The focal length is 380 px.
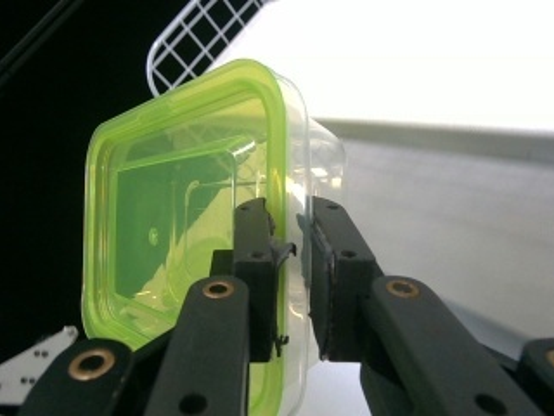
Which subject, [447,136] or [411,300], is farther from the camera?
[447,136]

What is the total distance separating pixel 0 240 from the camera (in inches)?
39.40

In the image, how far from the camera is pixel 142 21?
106.8cm

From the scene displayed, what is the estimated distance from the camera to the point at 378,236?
360 mm

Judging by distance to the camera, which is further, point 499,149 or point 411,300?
point 499,149

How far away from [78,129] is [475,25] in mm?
991

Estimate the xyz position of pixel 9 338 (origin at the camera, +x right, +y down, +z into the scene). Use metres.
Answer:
(-0.803, 0.394, 1.075)

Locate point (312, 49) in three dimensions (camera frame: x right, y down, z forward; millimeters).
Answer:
(63, -284, 678)

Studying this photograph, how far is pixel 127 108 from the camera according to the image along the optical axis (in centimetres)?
109.9

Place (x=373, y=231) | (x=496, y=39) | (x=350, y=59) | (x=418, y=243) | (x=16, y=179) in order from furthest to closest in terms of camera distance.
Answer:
(x=16, y=179), (x=350, y=59), (x=496, y=39), (x=373, y=231), (x=418, y=243)

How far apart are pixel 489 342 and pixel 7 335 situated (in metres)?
1.275

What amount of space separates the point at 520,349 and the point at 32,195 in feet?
3.763

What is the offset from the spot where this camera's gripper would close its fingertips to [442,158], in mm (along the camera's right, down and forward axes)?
(157, -54, 259)

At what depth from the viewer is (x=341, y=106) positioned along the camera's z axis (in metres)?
0.536

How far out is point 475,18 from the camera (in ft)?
1.543

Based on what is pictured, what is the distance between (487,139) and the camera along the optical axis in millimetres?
354

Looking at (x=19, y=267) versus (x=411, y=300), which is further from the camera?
(x=19, y=267)

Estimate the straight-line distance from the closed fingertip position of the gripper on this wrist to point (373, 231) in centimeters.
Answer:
27.0

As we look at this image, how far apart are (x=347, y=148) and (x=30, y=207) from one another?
96.2 cm

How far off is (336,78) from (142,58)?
751mm

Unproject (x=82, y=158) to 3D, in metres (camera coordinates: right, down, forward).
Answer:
(-0.569, -0.144, 1.064)

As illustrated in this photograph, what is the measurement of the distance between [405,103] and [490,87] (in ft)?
0.300

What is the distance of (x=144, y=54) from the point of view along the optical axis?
1091 millimetres

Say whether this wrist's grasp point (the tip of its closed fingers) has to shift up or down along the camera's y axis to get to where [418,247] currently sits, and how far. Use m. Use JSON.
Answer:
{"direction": "down", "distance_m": 0.027}

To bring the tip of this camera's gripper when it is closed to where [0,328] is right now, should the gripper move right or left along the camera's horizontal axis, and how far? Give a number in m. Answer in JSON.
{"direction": "left", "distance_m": 0.818}

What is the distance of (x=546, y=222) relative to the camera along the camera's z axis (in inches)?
11.03

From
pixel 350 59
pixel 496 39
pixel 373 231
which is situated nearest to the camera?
pixel 373 231
